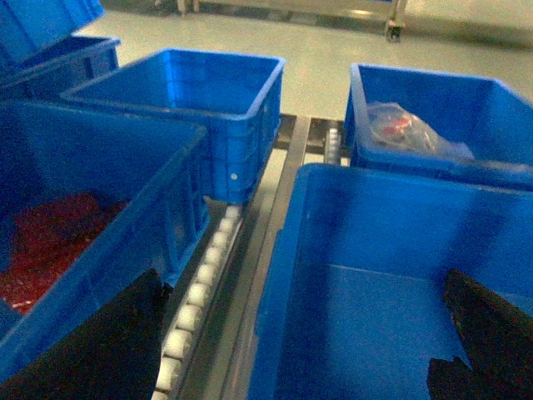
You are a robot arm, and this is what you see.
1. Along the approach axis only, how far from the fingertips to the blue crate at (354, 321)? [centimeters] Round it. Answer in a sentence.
The axial distance from the jaws to the blue crate at (354, 321) is 20 cm.
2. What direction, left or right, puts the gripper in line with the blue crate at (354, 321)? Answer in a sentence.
Relative to the gripper, the blue crate at (354, 321) is on the right.
